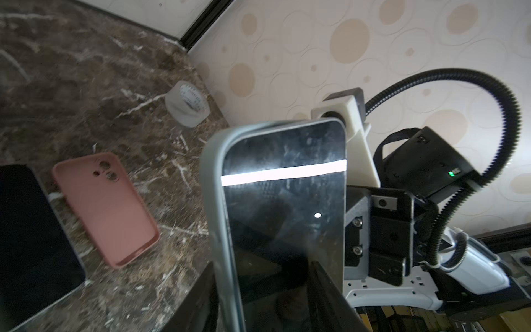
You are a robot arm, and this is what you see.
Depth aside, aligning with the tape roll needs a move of 176 mm to the left and 6 mm up.
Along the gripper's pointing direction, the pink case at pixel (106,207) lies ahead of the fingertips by 146 mm.
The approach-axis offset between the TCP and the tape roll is 378 mm.
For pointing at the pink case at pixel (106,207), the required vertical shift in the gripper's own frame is down.
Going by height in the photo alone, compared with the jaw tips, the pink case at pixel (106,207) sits higher.
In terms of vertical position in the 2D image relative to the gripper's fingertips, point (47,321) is further down.
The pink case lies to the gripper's left.
